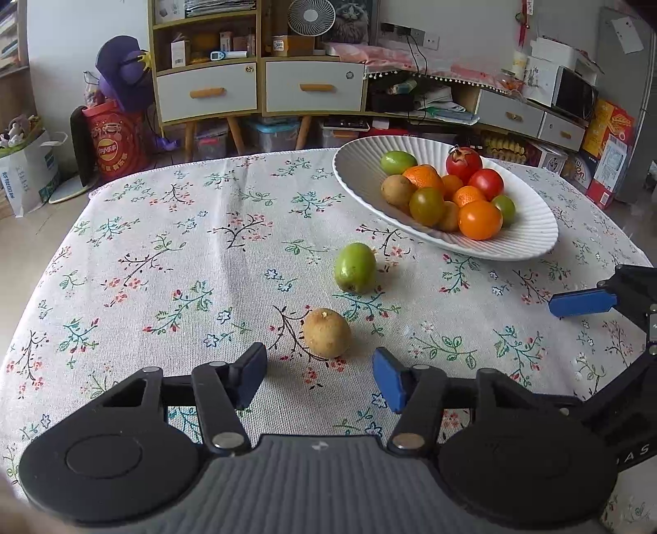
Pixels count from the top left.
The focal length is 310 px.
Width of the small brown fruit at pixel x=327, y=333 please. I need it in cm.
Somewhere near 2.6 cm.
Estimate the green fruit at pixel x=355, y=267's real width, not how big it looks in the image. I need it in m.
About 0.027 m, judging by the image.
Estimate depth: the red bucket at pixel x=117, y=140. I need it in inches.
Somewhere near 35.7 in.
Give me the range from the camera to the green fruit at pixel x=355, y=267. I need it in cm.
The camera is 18.6 cm from the green fruit at pixel x=355, y=267.
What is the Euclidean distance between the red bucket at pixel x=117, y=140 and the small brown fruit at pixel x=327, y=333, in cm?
It comes to 123.3 cm.
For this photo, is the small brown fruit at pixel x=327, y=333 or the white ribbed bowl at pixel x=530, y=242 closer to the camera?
The small brown fruit, it seems.
